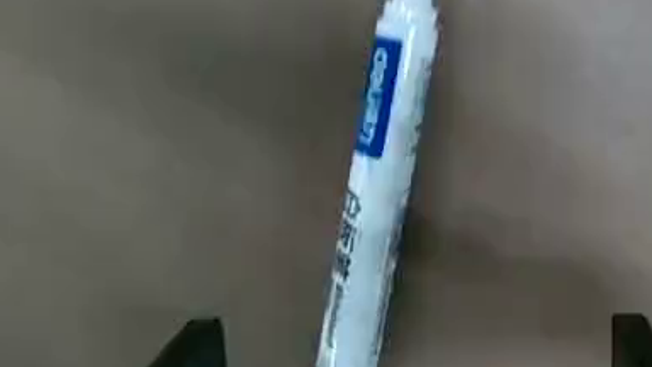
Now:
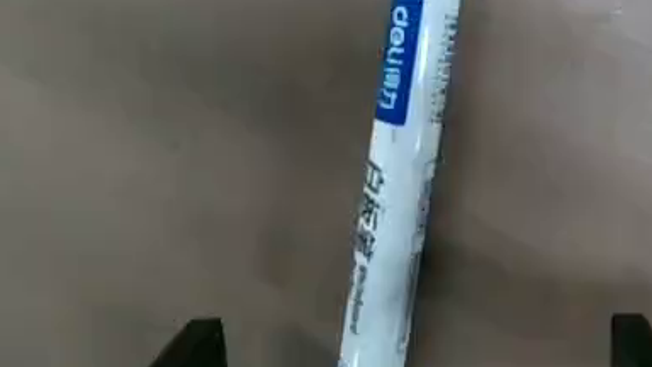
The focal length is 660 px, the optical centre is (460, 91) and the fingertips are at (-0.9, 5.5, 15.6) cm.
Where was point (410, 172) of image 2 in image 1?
[384, 202]
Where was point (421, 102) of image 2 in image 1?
[397, 138]
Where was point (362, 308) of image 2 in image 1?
[337, 324]
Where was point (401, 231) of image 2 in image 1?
[375, 255]
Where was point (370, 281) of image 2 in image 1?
[346, 299]
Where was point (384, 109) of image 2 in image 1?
[363, 142]
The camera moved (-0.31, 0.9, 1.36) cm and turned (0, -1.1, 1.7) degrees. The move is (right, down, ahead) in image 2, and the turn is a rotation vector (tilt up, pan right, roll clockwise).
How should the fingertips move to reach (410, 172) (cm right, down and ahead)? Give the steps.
In image 1: (384, 202)
Lens distortion: small
With the camera's turn undone = (384, 202) rotated by (0, 1.1, -1.7) degrees = (400, 204)
Shift in y = 204 - 172 = 32 px
Pixels from centre = 204 - 91 = 113 px
Depth = (focal length * move down - pixels from centre * move ahead) / shift = (660 * 0.9 - 113 * 1.36) / 32 = (594 - 153.68) / 32 = 440.32 / 32 = 13.8 cm
Right of the camera = (x - centre x) * depth / focal length = (410 - 460) * 13.8 / 660 = -1.0 cm
Down from the camera = (y - centre y) * depth / focal length = (172 - 91) * 13.8 / 660 = 1.7 cm
Offset = (right, down, depth) - fingertips = (-1.0, 1.7, 13.8) - (-0.9, 5.5, 15.6) = (-0.1, -3.8, -1.8) cm
Between the fingers? no
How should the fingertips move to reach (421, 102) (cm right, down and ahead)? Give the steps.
In image 1: (397, 138)
Lens distortion: small
With the camera's turn undone = (397, 138) rotated by (0, 1.1, -1.7) degrees = (411, 140)
Shift in y = 140 - 102 = 38 px
Pixels from centre = 140 - 91 = 49 px
Depth = (focal length * move down - pixels from centre * move ahead) / shift = (660 * 0.9 - 49 * 1.36) / 38 = (594 - 66.64) / 38 = 527.36 / 38 = 13.9 cm
Right of the camera = (x - centre x) * depth / focal length = (421 - 460) * 13.9 / 660 = -0.8 cm
Down from the camera = (y - centre y) * depth / focal length = (102 - 91) * 13.9 / 660 = 0.2 cm
Offset = (right, down, depth) - fingertips = (-0.8, 0.2, 13.9) - (-0.9, 5.5, 15.6) = (0.1, -5.3, -1.7) cm
Between the fingers? no
